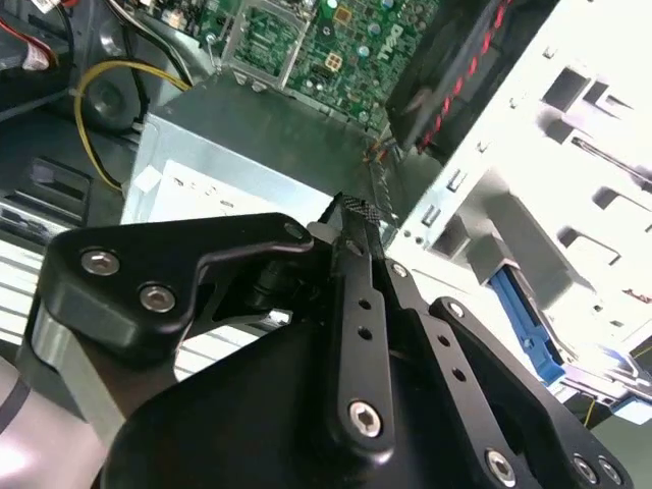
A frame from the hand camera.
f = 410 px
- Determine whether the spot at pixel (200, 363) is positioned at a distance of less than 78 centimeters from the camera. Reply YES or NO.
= YES
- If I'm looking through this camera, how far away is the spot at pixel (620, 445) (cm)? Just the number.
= 168.2
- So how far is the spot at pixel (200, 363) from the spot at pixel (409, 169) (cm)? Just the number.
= 38.1
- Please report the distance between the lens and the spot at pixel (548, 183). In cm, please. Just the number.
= 36.3
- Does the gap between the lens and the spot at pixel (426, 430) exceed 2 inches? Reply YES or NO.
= YES
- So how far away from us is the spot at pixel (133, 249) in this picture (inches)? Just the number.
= 3.2
